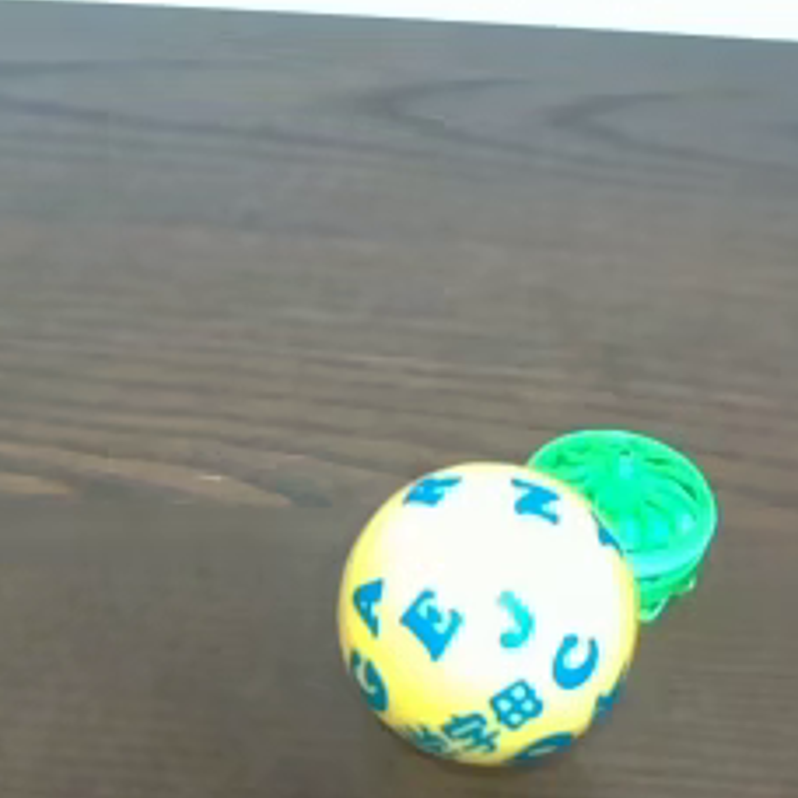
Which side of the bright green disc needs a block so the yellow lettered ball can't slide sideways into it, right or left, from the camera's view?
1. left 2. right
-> 1
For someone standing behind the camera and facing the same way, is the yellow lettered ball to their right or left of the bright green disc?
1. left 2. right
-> 1
